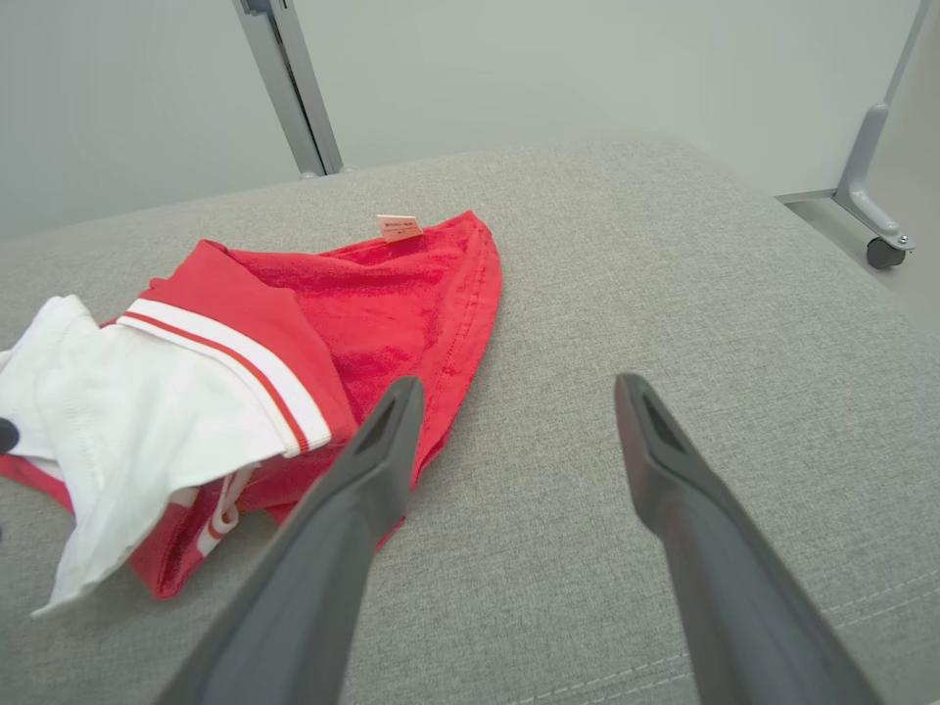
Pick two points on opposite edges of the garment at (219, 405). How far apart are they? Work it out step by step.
Real span ~ 26.7 cm
Edges: (20, 482), (498, 298)
Span in pixels = sqrt((498 - 20)**2 + (482 - 298)**2) = 512 px
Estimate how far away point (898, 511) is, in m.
0.216
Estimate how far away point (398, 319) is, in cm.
29.5
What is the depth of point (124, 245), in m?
0.403
